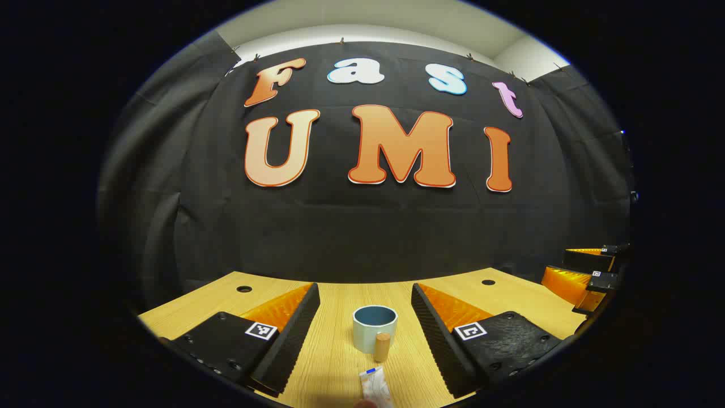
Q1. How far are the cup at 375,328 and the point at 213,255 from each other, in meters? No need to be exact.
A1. 0.85 meters

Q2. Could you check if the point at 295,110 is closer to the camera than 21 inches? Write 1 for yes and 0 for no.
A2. 0

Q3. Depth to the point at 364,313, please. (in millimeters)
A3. 360 millimeters

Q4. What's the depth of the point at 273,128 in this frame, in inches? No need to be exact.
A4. 28 inches

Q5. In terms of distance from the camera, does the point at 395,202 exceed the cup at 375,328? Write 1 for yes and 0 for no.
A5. 1

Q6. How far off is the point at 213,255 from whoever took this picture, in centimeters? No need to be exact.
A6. 66 centimeters

